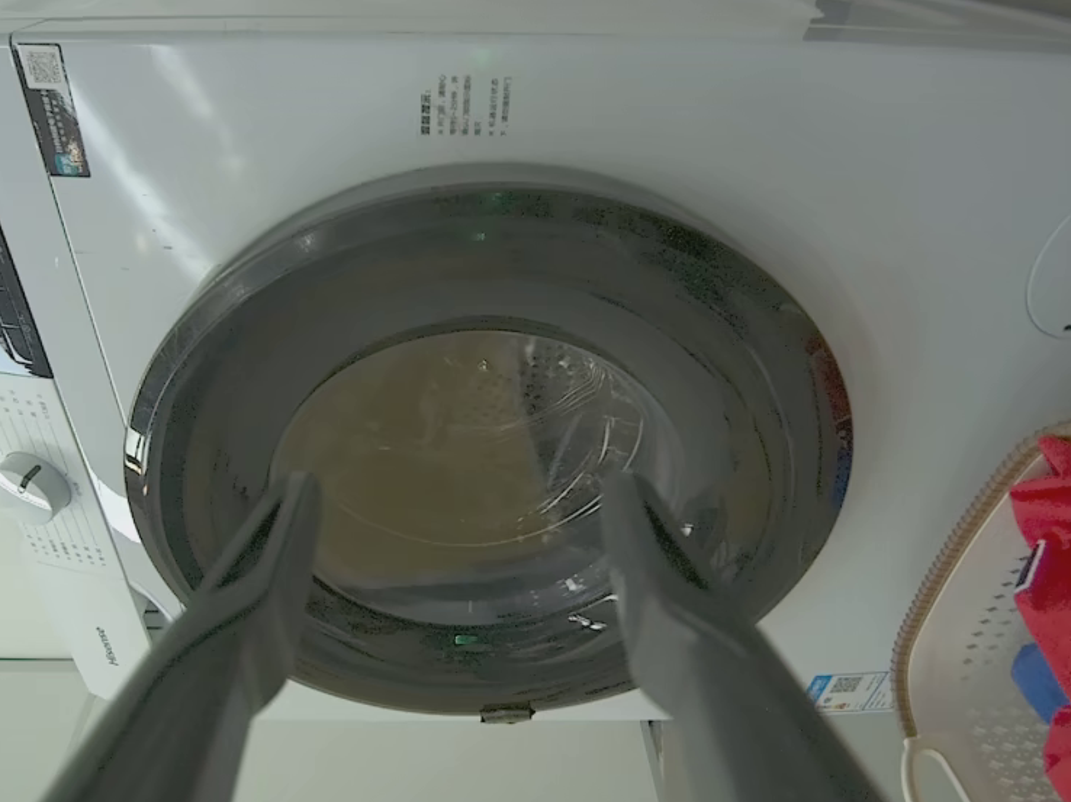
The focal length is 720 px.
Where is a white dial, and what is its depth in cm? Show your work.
Pixel: (31, 488)
Edges: (3, 460), (55, 512)
Apparent size = √((55 − 3)² + (512 − 460)²) = 74 px
Actual size ≈ 5.3 cm
Depth = focal length × actual size / apparent size = 720 × 5.3 / 74 = 51.6 cm
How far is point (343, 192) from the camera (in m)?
0.39
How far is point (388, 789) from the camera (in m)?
1.35
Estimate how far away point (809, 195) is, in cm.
39.9
